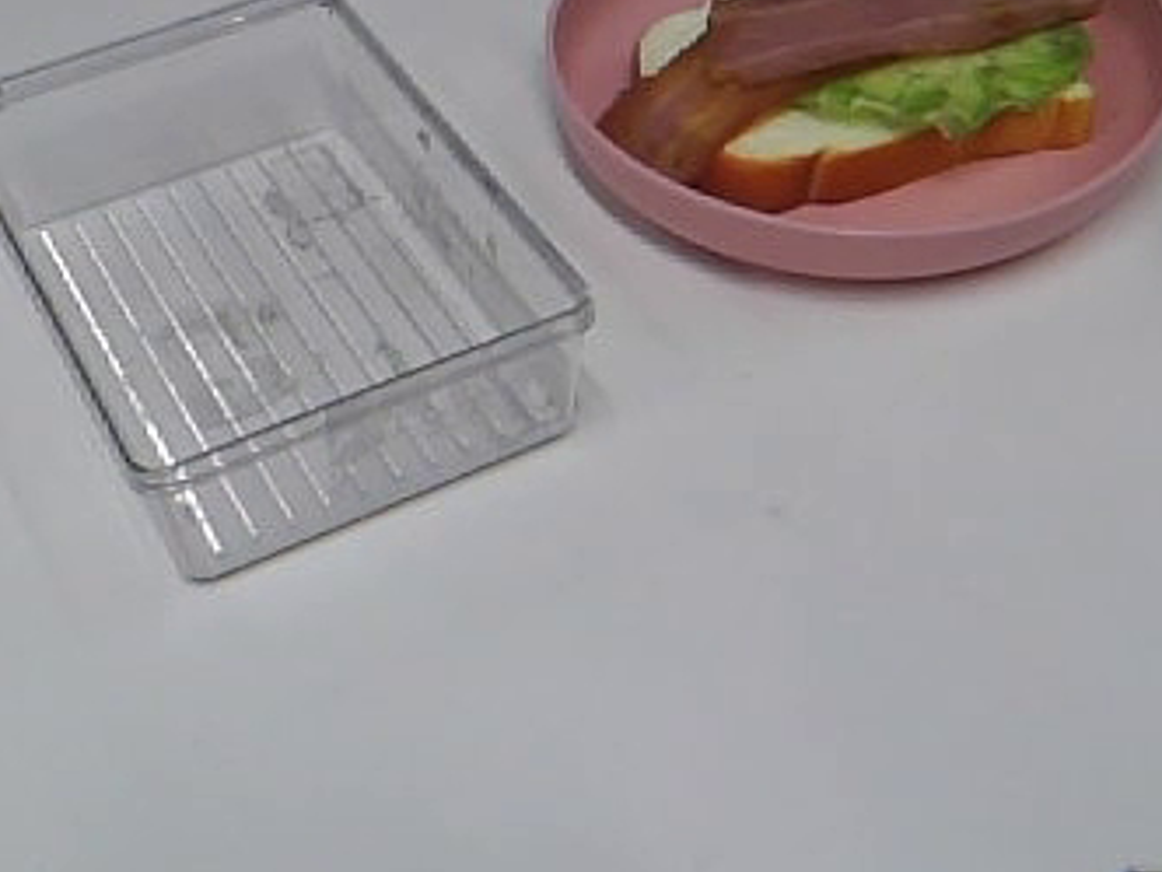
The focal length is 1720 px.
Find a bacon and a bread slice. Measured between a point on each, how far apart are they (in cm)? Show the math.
Bacon: pixel (873, 15), depth ≈ 56.4 cm
Bread slice: pixel (792, 159), depth ≈ 54.6 cm
Gap across the image ≈ 5.8 cm
Depth gap = 56.4 - 54.6 = 1.8 cm
Straight-line distance = √(gap across the image² + depth gap²) = √(5.8² + 1.8²) = 6.1 cm
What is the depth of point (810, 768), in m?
0.42
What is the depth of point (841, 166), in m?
0.55
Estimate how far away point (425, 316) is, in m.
0.54
